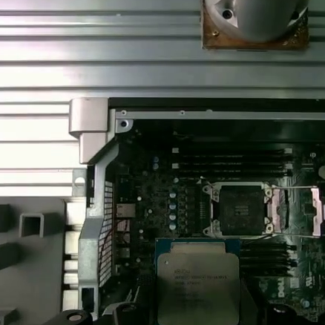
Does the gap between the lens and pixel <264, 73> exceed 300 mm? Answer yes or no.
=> Yes.
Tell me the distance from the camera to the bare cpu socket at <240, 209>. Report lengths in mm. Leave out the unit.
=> 382
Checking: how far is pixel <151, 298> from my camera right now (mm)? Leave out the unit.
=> 130
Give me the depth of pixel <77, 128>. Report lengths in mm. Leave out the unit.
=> 256
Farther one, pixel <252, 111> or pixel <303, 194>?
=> pixel <303, 194>
